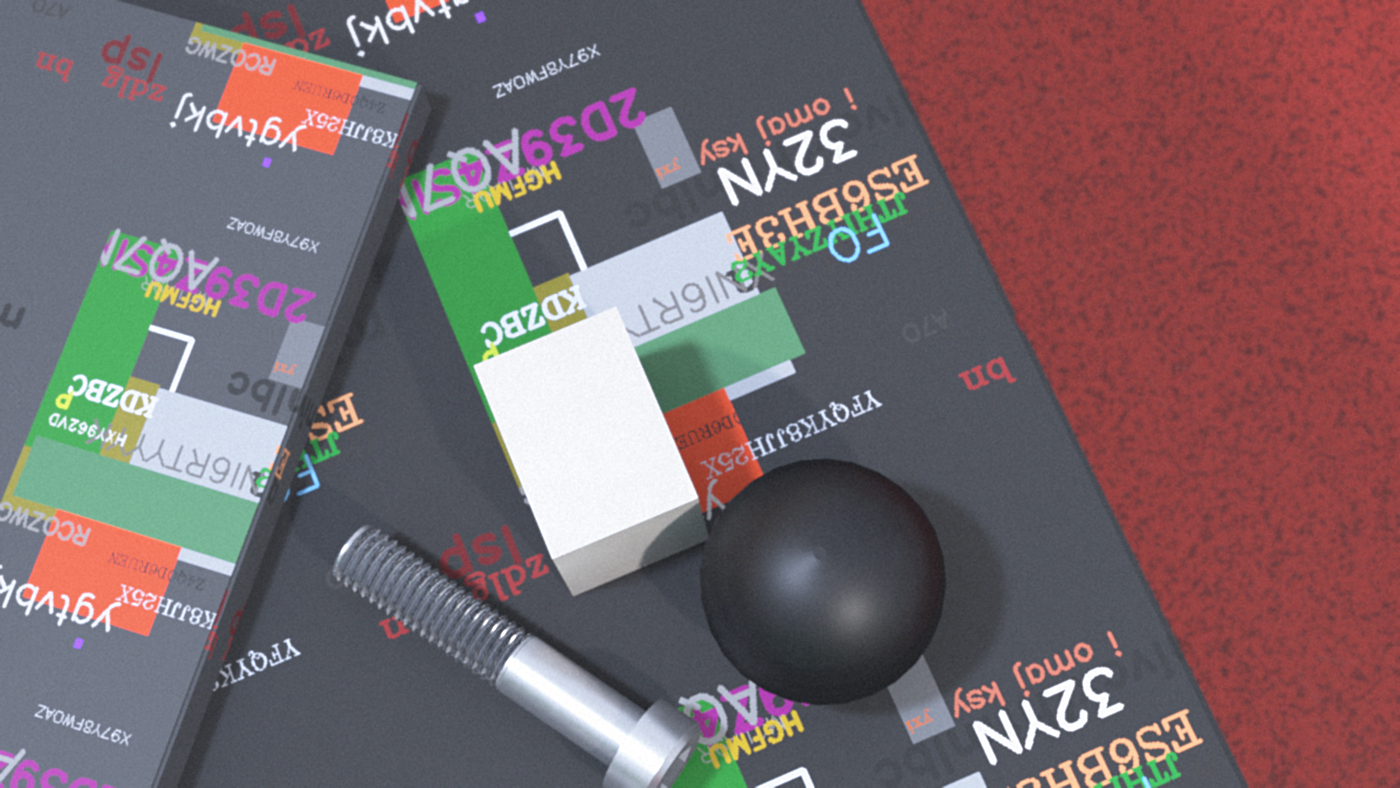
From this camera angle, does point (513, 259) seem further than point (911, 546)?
Yes

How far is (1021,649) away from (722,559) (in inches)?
3.30

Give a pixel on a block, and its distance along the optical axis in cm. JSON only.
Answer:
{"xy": [593, 451], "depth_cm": 56.6}

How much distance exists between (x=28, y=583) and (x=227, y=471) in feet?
0.18

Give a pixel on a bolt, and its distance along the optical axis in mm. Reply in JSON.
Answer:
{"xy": [521, 665], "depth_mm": 574}

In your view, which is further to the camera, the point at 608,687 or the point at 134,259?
the point at 134,259

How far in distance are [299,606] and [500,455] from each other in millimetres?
62

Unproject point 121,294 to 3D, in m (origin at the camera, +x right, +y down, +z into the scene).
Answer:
(-0.144, -0.025, 0.612)

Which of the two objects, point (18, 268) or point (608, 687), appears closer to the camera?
point (608, 687)

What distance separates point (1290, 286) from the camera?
1339mm

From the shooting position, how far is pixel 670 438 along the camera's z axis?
0.57 m

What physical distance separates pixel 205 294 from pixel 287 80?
0.197ft

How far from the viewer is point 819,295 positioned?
24.26 inches

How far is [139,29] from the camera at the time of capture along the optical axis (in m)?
0.63

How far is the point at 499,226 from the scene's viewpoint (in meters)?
0.63

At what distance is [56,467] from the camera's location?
60.0 cm

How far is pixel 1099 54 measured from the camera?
4.547 ft

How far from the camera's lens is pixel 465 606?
583 millimetres

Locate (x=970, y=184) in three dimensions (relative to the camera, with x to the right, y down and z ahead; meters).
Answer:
(0.151, -0.117, 1.369)
